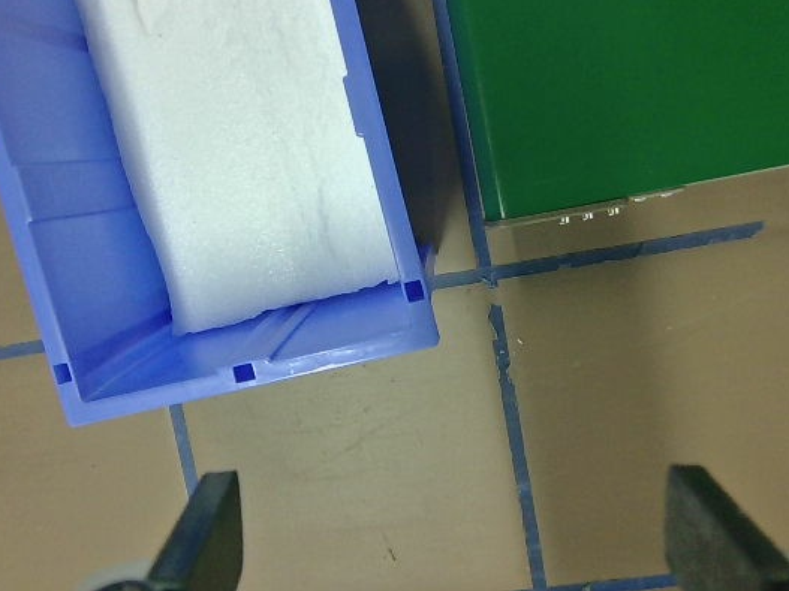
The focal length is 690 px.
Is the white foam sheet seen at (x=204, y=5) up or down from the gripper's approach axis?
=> Up.
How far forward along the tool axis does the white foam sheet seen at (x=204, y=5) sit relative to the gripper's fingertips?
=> Approx. 0.299 meters.
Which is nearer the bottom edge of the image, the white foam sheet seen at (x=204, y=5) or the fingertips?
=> The fingertips.
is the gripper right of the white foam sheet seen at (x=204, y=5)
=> yes
